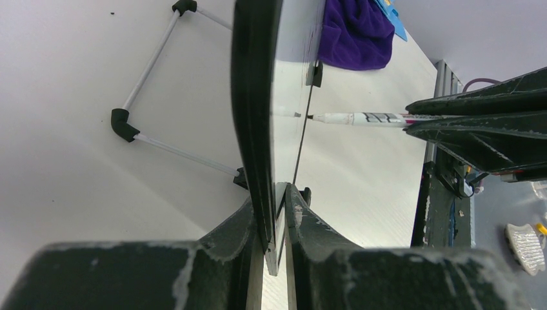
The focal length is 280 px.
The gap between the jaw tips and the marker near (377, 119) is about 97 mm.
The along-axis distance from the fingertips to the purple cloth near (356, 43) works out to 319 mm.
In the photo, the purple cloth near (356, 43) is found to the right of the gripper.
